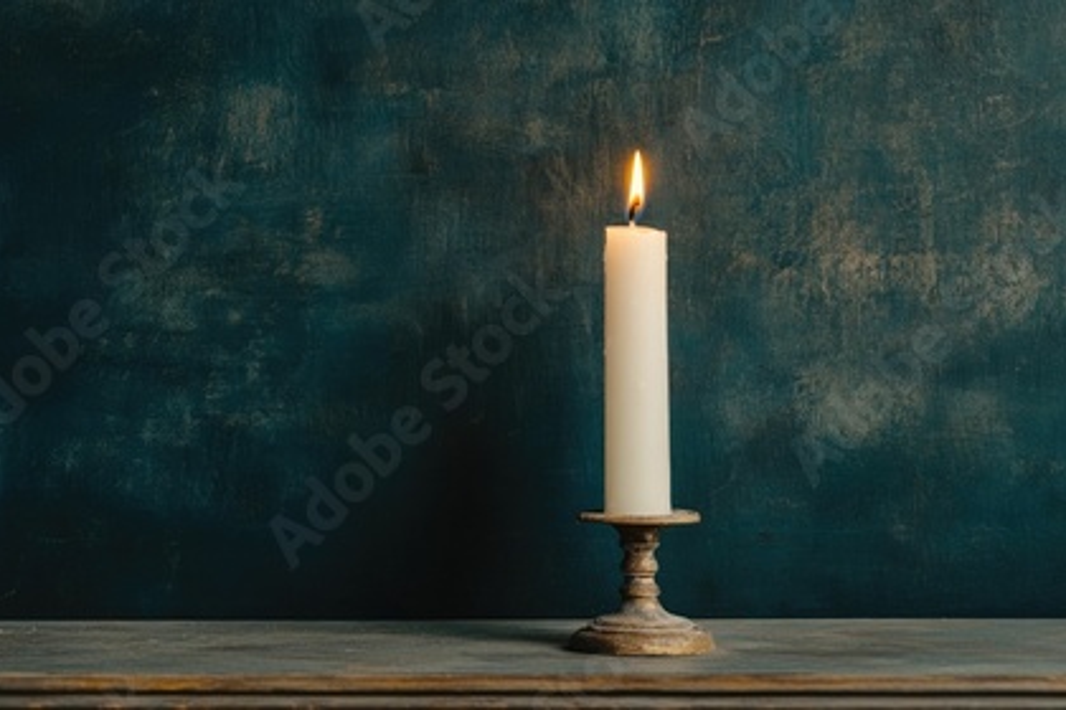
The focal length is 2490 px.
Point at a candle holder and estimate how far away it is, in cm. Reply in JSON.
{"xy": [640, 597], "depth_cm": 176.7}
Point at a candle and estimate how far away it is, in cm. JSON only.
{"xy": [638, 363], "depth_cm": 177.9}
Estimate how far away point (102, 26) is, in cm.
202.2
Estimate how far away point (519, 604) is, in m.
1.980
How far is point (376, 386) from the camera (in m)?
1.997
